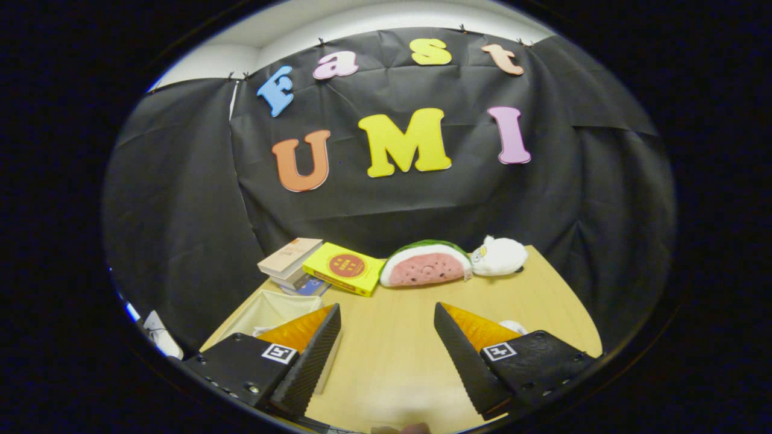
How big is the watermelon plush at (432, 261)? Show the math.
Actual span ≈ 26.9 cm
Opposite edges: (382, 267), (468, 257)
Apparent span = sqrt((468 - 382)^2 + (267 - 257)^2) = 87 px
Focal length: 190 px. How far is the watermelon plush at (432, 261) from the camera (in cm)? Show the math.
Distance = focal length * actual span / apparent span = 190 * 26.9 / 87 = 58.7 cm
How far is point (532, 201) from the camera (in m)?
0.73
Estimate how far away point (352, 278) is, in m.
0.58
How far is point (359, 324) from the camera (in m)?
0.45
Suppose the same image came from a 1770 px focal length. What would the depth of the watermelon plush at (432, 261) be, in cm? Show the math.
Distance = focal length * actual span / apparent span = 1770 * 26.9 / 87 = 547.3 cm
